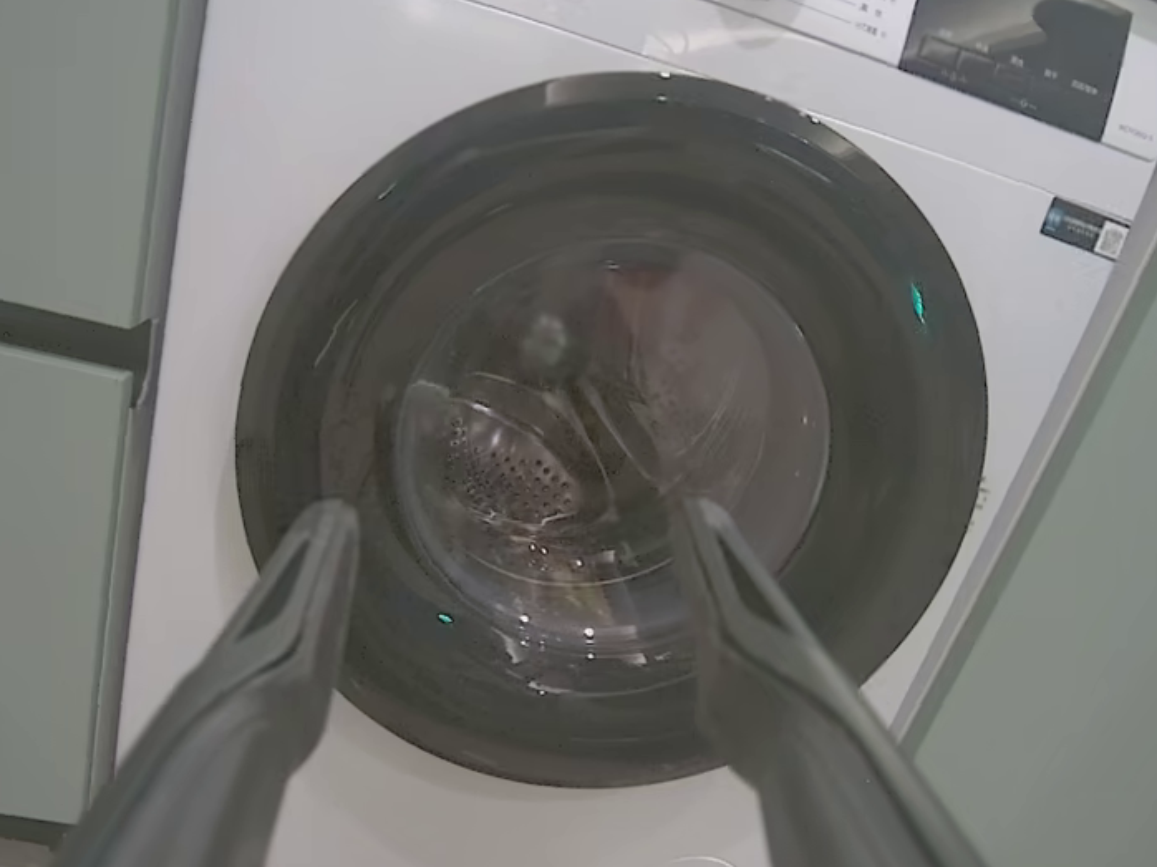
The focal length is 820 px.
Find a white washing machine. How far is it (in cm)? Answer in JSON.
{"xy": [678, 135], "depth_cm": 46.8}
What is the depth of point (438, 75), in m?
0.467
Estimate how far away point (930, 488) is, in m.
0.548
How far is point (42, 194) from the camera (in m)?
0.466
